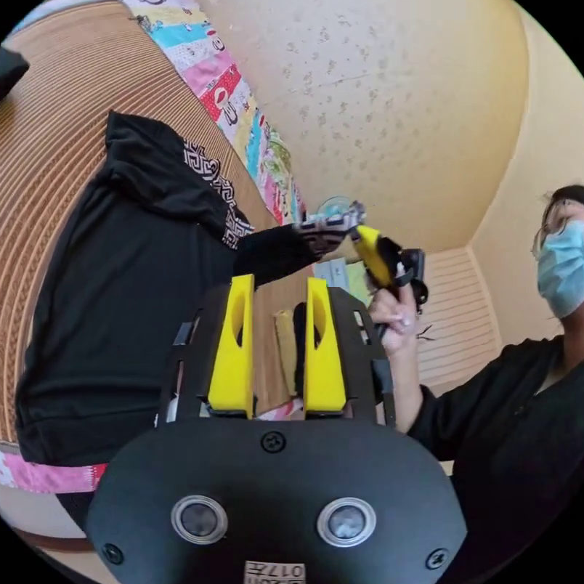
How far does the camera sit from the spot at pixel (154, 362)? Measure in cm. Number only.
27
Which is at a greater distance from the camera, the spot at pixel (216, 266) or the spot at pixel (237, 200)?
spot at pixel (237, 200)
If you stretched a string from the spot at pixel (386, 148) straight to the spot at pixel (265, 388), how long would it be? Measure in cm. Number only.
195
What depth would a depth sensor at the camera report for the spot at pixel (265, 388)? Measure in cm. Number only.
63
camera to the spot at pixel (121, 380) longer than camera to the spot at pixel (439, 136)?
No.
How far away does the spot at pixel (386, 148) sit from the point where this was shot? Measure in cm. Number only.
140
